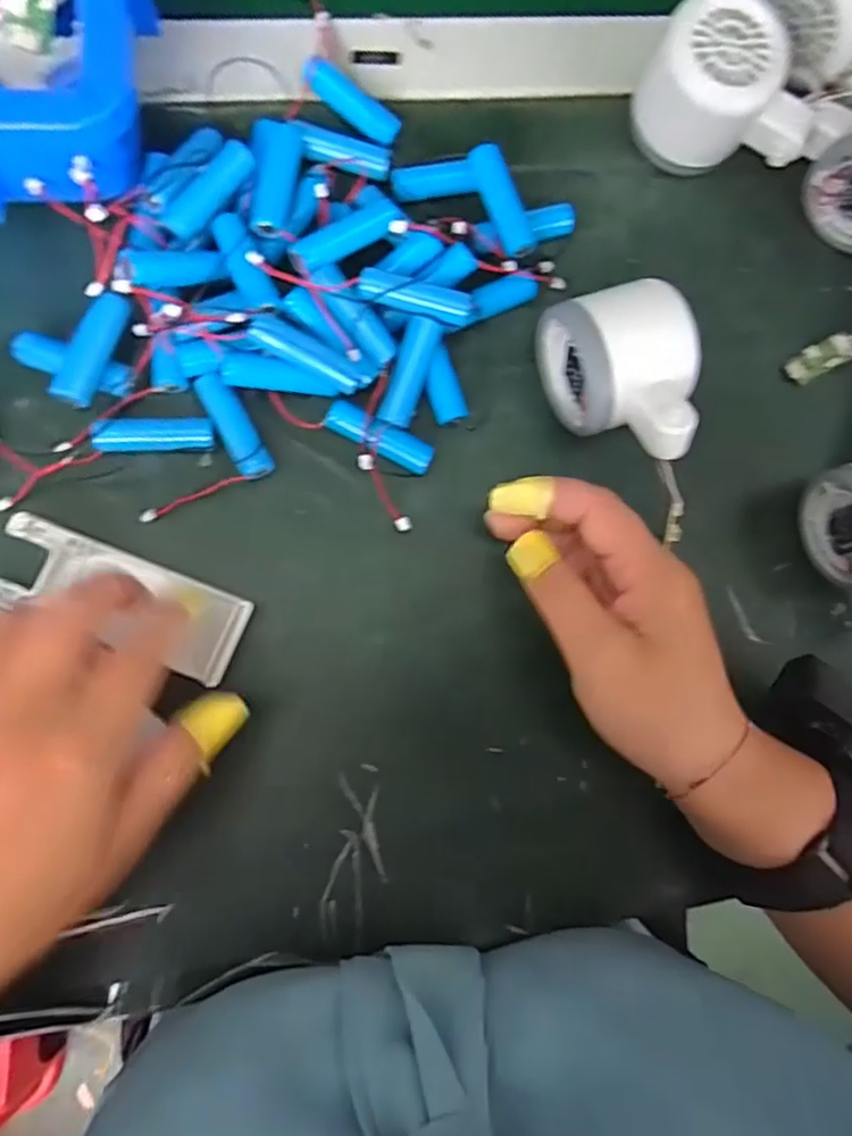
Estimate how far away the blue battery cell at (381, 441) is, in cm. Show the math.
Opposite edges: (328, 410), (430, 464)
True span ≈ 5.3 cm
Span in pixels = √((430 - 328)² + (464 - 410)²) = 115 px
Focal length ≈ 670 px
Depth = focal length · true span / span in pixels = 670 · 5.3 / 115 = 30.9 cm
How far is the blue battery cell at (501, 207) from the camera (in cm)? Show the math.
Opposite edges: (478, 145), (524, 256)
True span ≈ 5.7 cm
Span in pixels = √((524 - 478)² + (256 - 145)²) = 120 px
Depth = focal length · true span / span in pixels = 670 · 5.7 / 120 = 31.8 cm
